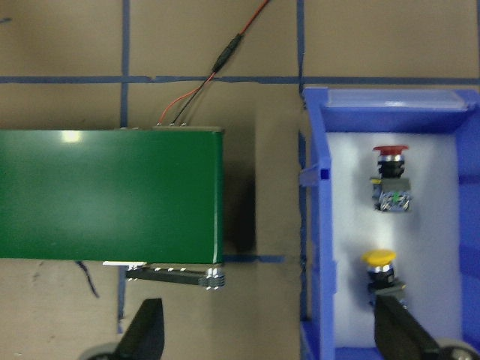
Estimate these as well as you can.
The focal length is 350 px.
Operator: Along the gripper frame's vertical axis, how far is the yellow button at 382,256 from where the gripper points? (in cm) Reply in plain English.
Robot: Go 5.6 cm down.
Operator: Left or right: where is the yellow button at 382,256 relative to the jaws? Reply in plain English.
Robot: Right.
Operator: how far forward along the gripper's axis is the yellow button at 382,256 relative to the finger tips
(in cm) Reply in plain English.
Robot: 23.3 cm or so.
